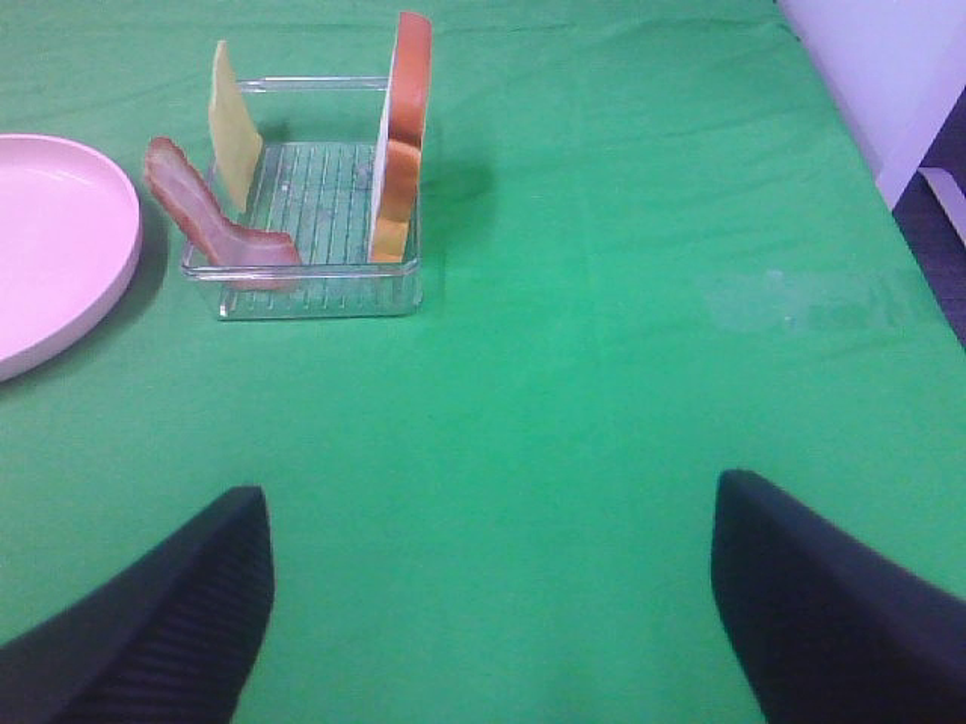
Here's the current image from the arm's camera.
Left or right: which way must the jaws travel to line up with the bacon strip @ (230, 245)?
left

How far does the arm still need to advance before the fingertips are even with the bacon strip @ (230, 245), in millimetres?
361

